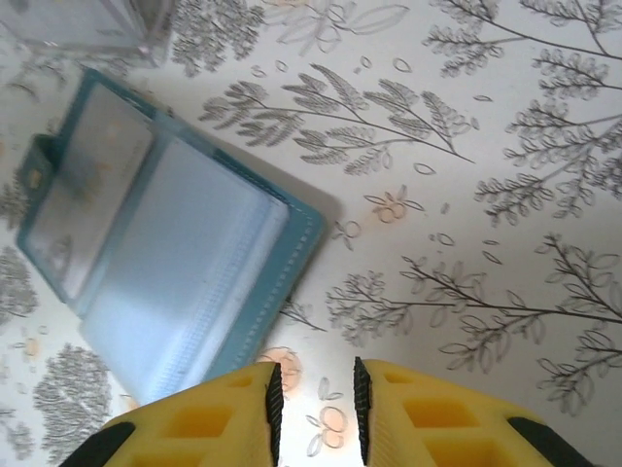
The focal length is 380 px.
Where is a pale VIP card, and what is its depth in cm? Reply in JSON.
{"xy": [113, 136], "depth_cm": 17.4}
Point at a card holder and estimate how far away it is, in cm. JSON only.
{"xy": [178, 255], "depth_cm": 14.6}
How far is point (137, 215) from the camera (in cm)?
15.9
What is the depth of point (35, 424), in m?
0.191
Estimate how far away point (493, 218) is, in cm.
11.2
